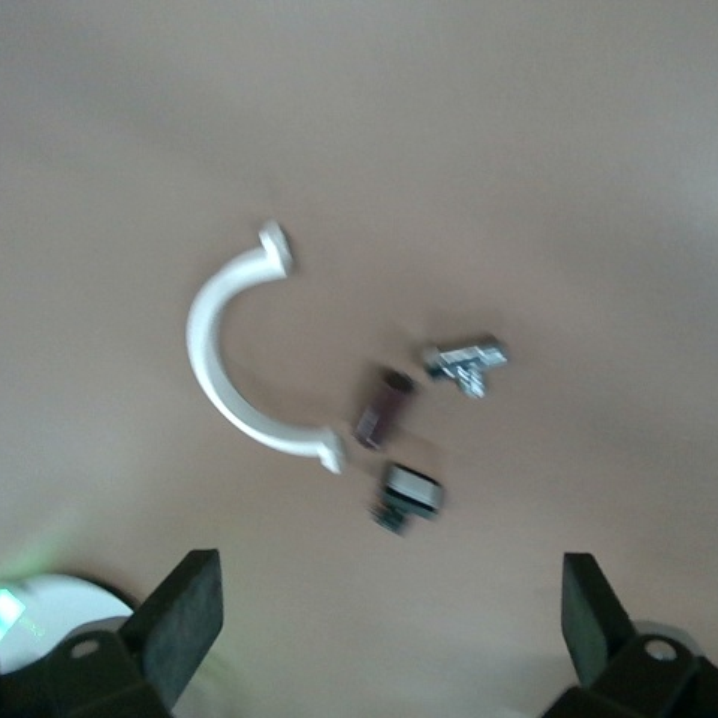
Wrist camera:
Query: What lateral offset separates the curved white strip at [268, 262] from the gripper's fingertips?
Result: 10.3 centimetres left
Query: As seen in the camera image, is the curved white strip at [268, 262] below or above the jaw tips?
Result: above
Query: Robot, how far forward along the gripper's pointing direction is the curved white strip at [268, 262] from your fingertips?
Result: 25.7 centimetres
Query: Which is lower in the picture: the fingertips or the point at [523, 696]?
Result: the point at [523, 696]
